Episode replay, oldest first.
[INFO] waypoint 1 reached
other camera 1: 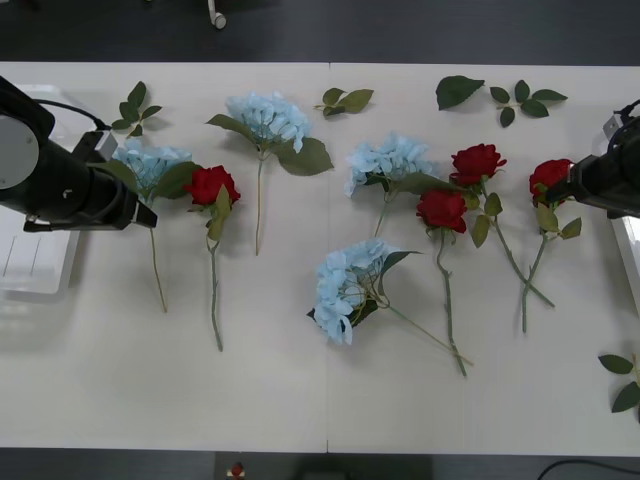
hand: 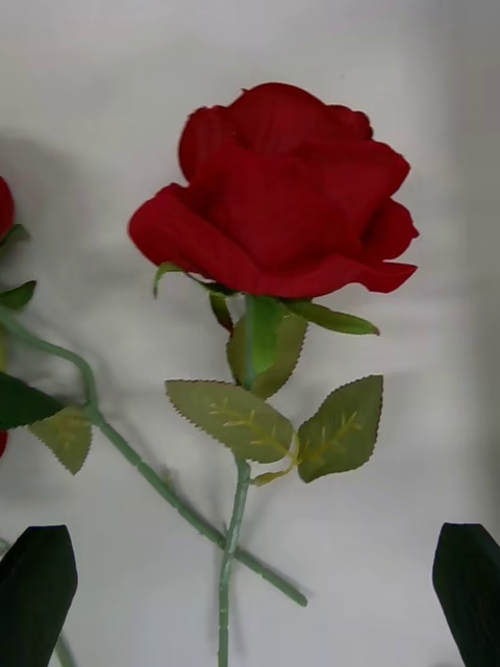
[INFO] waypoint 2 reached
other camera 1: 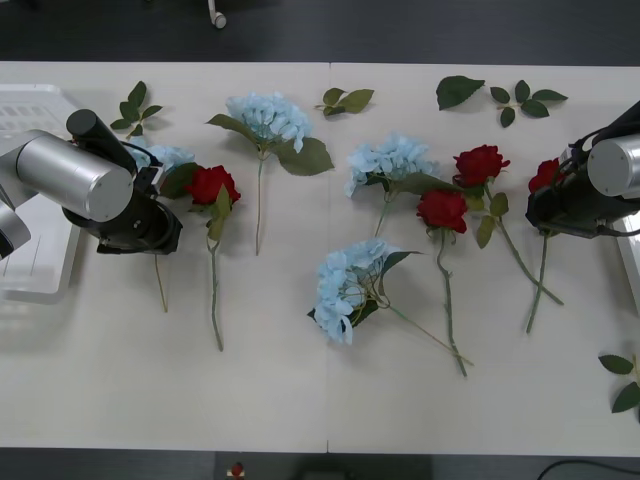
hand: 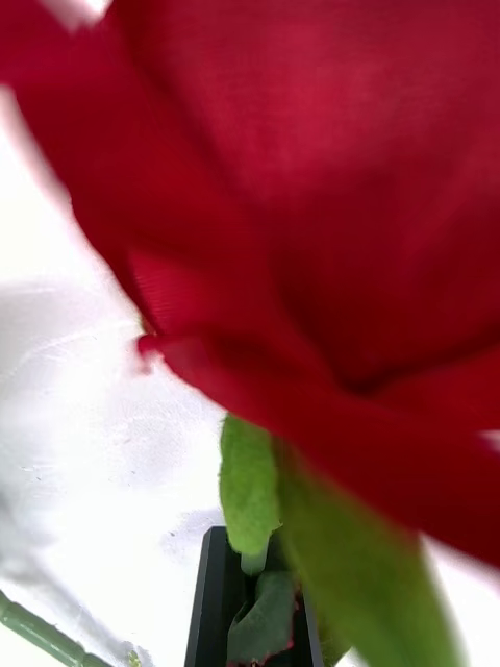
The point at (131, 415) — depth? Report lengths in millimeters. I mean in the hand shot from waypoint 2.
Approx. 104mm.
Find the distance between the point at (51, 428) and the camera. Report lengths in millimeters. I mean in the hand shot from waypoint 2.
Approx. 105mm.
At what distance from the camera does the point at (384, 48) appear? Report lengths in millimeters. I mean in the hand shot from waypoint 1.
Approx. 147mm.
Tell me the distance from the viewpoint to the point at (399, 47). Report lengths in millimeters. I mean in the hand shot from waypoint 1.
Approx. 146mm.
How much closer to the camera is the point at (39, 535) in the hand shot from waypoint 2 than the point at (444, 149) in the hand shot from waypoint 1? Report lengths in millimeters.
41mm.
